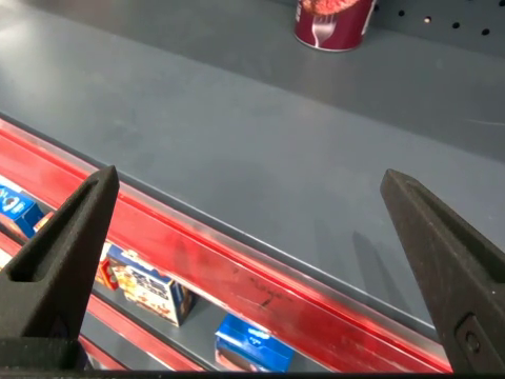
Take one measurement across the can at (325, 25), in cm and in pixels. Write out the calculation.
Physical span ≈ 6.3 cm
Opposite edges: (296, 25), (366, 25)
Apparent span = 366 − 296 = 70 px
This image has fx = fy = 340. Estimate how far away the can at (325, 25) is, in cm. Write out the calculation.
Depth = focal length × physical span / apparent span = 340 × 6.3 / 70 = 30.6 cm
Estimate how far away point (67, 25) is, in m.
0.335
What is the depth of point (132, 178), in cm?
20.4
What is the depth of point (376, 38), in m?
0.334
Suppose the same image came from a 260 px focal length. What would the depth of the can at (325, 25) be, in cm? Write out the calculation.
Depth = focal length × physical span / apparent span = 260 × 6.3 / 70 = 23.4 cm
